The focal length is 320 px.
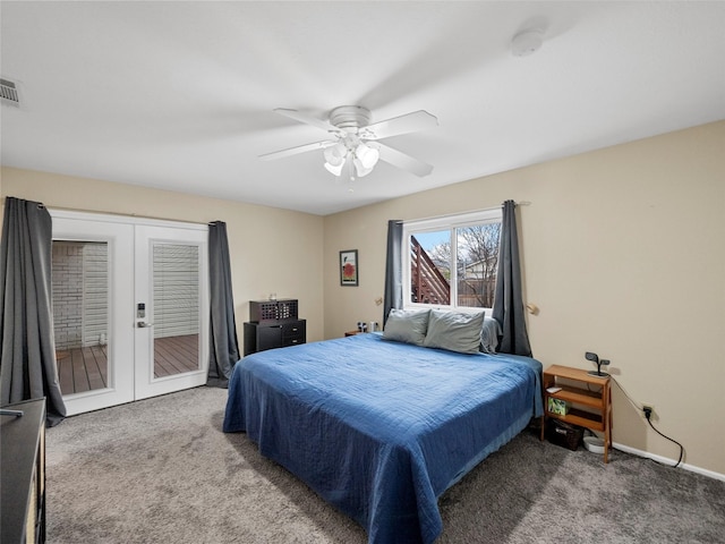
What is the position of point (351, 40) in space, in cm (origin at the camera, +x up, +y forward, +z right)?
(104, 143, -5)

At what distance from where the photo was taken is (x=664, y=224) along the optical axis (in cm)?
241

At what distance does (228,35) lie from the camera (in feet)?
4.59

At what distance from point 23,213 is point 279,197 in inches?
97.1

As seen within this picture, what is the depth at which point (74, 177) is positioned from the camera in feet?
10.8

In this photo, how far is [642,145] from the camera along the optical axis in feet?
8.21

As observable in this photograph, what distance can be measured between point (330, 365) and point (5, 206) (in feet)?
10.8

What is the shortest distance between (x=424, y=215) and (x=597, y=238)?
6.08ft

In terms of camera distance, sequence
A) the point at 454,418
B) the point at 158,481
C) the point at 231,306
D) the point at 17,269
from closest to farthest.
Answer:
the point at 454,418 → the point at 158,481 → the point at 17,269 → the point at 231,306

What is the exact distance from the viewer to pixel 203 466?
236 centimetres

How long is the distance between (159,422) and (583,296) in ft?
13.5

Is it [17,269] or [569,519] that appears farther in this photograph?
[17,269]

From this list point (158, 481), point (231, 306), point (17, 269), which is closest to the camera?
point (158, 481)

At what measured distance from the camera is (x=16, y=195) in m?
3.02

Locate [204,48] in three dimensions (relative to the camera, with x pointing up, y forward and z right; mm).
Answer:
(1032, 1474, -729)

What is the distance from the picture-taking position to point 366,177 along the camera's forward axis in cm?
345

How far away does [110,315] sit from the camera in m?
3.49

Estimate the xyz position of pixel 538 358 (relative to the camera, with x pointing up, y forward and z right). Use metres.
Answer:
(-0.83, 3.04, 1.68)

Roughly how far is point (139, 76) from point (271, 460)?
2635mm

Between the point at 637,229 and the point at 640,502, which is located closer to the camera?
the point at 640,502

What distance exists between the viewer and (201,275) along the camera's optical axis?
165 inches

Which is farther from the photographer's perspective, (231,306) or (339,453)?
(231,306)

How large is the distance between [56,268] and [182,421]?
2021 mm
